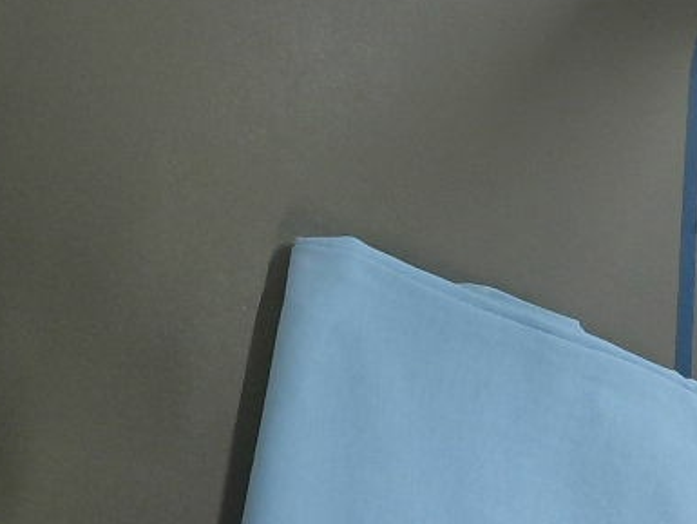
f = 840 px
**In terms of distance from the camera, does point [489, 479] exceed point [47, 485]? Format: JSON**
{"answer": true}

**In terms of distance from the camera, does point [377, 403] exceed point [133, 378]? Format: JSON**
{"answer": true}

**In terms of distance from the camera, does point [171, 499] exceed point [272, 133]? Format: JSON**
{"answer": false}

**Tell me how far into the scene point [536, 29] sits, measured from the camera. (Unit: centimetres) Format: JSON**
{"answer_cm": 34}

**Tell me the distance between point [536, 29] and point [47, 485]. (Unit: centimetres) Format: JSON**
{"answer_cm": 25}

